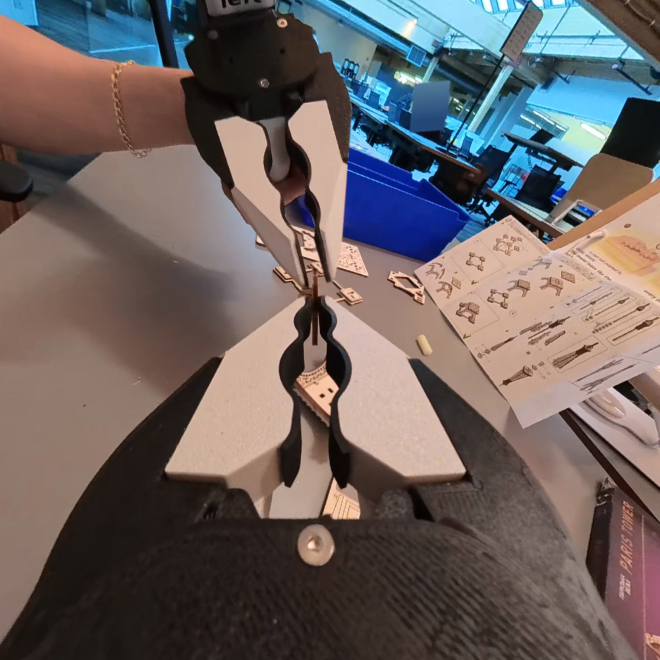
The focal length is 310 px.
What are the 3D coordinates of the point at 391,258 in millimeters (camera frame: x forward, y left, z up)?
(553, -105, 126)

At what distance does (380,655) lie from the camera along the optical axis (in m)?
0.040

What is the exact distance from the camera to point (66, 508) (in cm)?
14.2

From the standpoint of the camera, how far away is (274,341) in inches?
3.97

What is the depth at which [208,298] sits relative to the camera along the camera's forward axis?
288 millimetres

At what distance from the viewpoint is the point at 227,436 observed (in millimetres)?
70

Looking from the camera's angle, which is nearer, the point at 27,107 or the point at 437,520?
the point at 437,520

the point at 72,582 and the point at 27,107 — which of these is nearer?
the point at 72,582

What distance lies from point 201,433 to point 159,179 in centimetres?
47.1

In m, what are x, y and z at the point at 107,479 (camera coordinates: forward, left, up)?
(0.060, 0.045, -0.030)

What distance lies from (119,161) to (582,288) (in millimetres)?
616

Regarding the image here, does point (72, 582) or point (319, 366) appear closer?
point (72, 582)

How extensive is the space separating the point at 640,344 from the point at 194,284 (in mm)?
428

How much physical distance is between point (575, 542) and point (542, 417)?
0.307 ft

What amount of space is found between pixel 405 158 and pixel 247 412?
13.539 feet

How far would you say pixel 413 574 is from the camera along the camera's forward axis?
0.048 m

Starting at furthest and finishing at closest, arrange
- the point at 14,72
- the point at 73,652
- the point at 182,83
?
1. the point at 14,72
2. the point at 182,83
3. the point at 73,652

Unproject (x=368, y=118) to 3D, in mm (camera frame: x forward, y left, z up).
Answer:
(4369, -520, 2949)

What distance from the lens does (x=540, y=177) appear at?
13.189 feet

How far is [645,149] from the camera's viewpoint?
1.473 metres

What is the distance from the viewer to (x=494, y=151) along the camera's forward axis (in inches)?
148.13

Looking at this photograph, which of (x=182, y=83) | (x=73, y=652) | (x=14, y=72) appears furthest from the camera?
(x=14, y=72)

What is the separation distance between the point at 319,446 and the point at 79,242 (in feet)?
0.912
